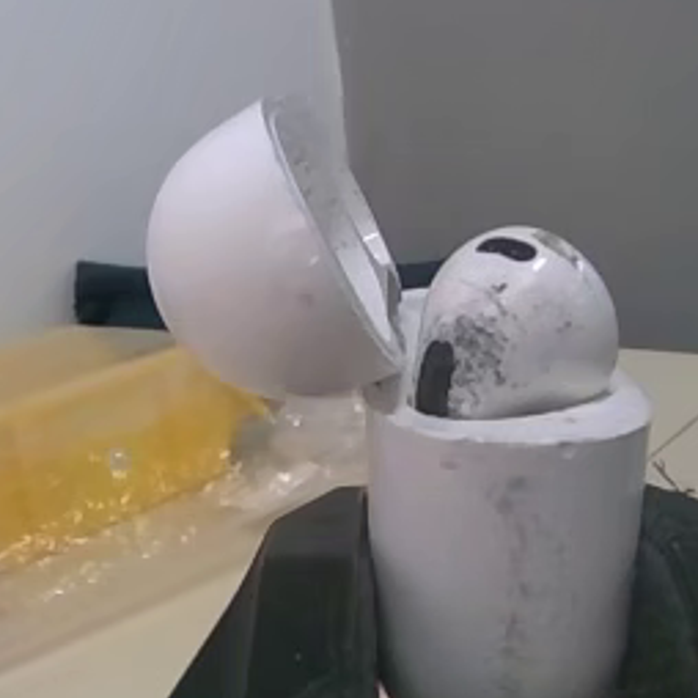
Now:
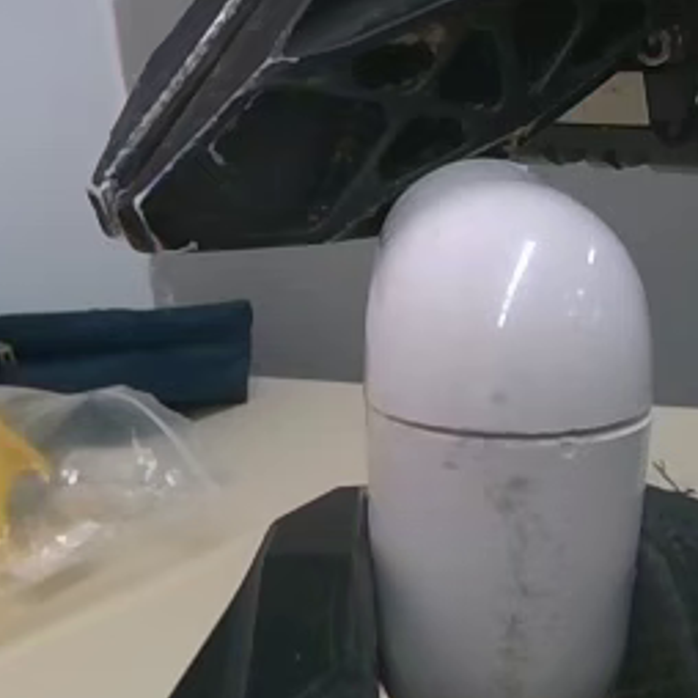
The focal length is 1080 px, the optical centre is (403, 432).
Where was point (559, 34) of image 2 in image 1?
moved
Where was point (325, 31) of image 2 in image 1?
moved
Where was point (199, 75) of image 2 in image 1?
moved
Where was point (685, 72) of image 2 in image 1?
moved
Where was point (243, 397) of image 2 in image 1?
hidden
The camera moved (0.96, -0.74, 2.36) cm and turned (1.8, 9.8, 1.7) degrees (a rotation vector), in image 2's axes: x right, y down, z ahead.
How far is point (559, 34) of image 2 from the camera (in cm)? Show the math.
Same point in image 1: it moved, so can't triangulate
Depth by eye ≈ 11.2 cm
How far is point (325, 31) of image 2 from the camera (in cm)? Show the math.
Same point in image 1: it moved, so can't triangulate
Depth by eye ≈ 9.2 cm
